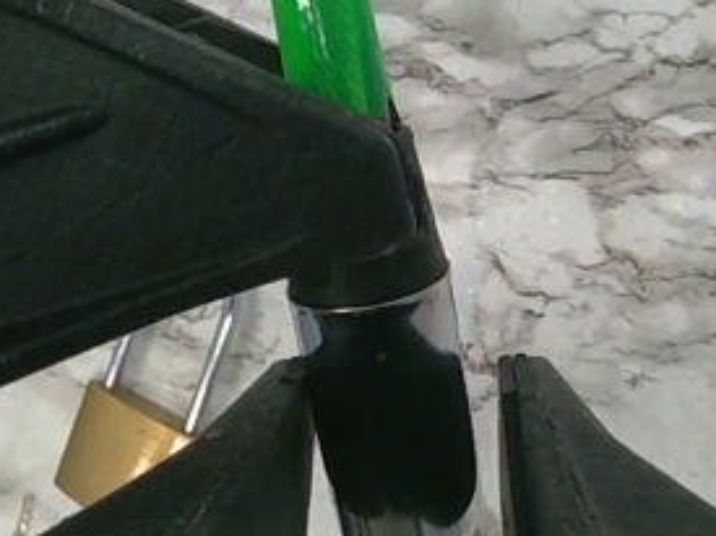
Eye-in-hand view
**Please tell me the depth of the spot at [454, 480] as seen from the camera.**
Its depth is about 0.142 m.

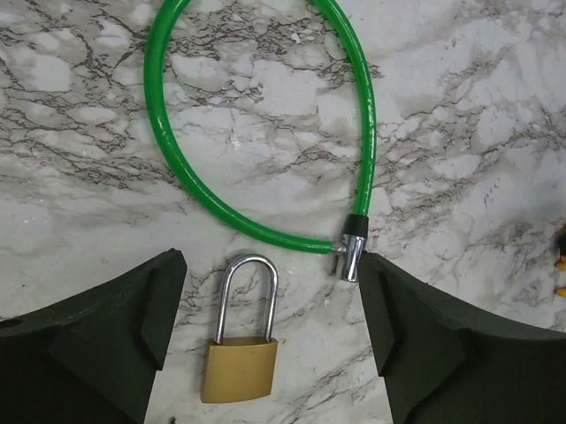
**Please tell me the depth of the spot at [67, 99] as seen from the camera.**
Its depth is about 0.209 m.

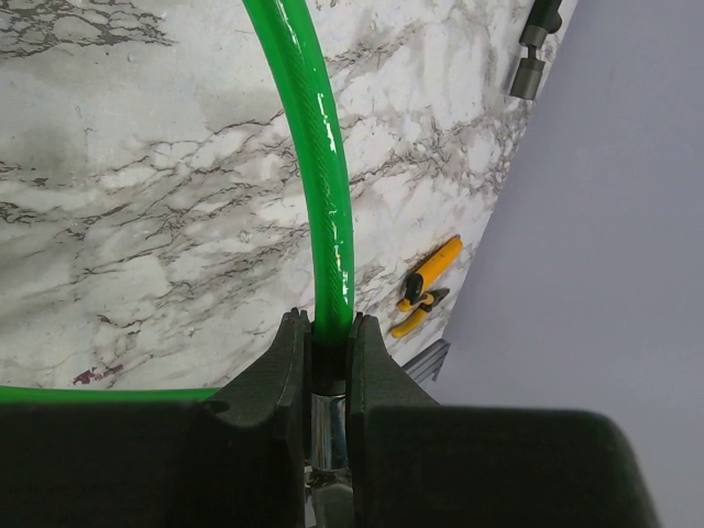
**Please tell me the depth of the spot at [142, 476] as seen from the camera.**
Its depth is about 0.030 m.

